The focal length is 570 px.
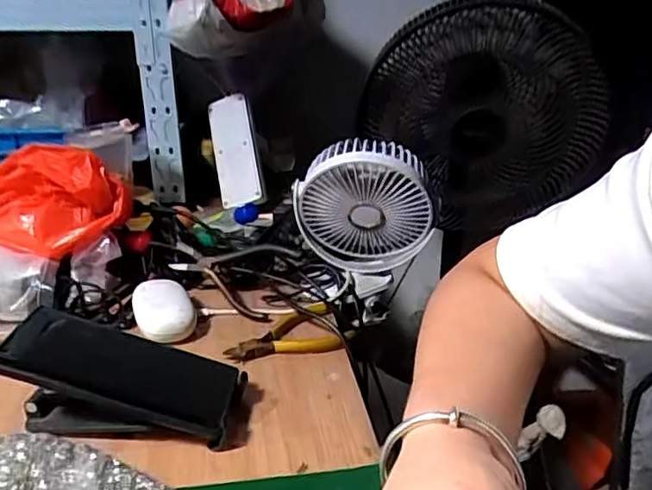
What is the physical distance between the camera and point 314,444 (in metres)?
0.409

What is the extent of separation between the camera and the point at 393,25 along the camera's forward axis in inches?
61.87

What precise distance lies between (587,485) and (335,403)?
115.2 centimetres

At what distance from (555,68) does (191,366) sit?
27.98 inches

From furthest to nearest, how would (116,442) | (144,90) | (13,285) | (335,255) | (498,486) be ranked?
1. (144,90)
2. (335,255)
3. (13,285)
4. (116,442)
5. (498,486)

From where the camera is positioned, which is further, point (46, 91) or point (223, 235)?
point (46, 91)

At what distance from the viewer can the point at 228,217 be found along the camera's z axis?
2.431 feet

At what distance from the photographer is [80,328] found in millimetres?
438

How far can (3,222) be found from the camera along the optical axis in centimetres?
60.7

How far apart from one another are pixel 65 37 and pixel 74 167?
40.5 cm

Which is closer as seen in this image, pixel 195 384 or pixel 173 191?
pixel 195 384

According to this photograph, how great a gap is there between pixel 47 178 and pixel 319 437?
0.400 metres

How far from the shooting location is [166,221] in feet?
2.320

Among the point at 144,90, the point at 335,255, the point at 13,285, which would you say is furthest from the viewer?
the point at 144,90

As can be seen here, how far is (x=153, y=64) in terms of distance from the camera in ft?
2.769

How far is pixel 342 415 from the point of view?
0.438 m

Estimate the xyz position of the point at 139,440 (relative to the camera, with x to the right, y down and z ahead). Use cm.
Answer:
(-13.5, 14.1, 41.1)

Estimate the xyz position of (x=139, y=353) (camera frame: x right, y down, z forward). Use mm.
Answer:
(-148, 86, 448)

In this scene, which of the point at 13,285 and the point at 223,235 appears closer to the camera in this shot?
the point at 13,285

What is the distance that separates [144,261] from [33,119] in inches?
16.18

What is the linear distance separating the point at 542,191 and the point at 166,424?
0.798 m

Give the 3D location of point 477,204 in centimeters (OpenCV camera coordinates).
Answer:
(28.8, -7.8, 107.9)

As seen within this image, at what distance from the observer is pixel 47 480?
1.101ft
